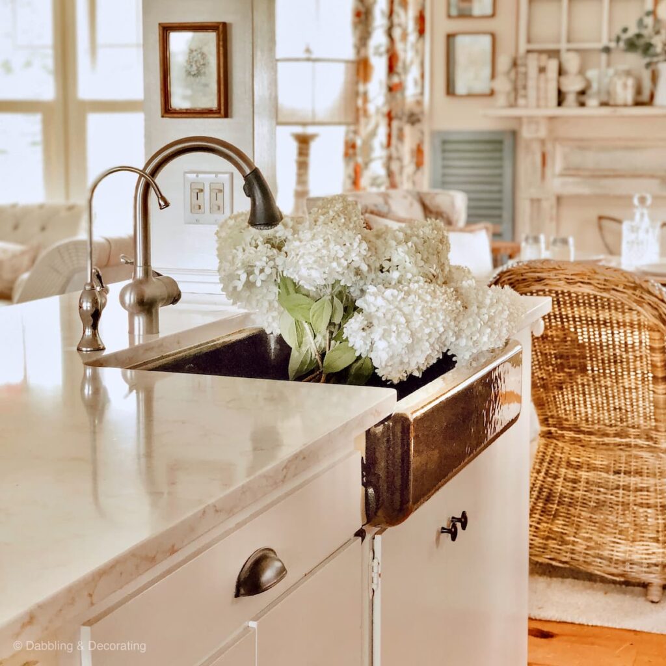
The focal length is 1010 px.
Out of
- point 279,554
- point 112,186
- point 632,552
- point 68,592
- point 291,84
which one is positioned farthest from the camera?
point 112,186

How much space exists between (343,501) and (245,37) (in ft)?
4.54

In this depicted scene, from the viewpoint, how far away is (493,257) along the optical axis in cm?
675

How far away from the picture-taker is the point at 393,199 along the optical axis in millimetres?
6141

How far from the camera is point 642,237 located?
4.77m

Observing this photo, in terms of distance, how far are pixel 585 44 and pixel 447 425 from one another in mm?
6126

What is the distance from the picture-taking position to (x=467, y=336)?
1.60 metres

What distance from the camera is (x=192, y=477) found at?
97 centimetres

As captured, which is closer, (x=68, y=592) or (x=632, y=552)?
(x=68, y=592)

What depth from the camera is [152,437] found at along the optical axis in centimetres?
111

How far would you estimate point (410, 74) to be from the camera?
23.5 ft

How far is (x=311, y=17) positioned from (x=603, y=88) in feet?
6.91

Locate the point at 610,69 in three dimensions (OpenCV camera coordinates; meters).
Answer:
(1.90, -1.81, 6.93)

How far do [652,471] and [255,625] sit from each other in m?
2.08

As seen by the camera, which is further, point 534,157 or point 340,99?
point 534,157

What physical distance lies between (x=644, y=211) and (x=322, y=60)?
189cm

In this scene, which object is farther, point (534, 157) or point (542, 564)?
point (534, 157)

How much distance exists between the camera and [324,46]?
21.6 feet

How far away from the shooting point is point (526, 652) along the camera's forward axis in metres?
2.24

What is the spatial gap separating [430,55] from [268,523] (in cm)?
665

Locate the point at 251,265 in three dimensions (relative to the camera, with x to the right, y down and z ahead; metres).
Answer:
(-0.13, -0.10, 1.56)

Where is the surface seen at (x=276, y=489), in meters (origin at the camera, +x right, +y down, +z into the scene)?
(-0.06, 0.16, 1.04)

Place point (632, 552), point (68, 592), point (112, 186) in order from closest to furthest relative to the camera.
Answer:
point (68, 592) → point (632, 552) → point (112, 186)
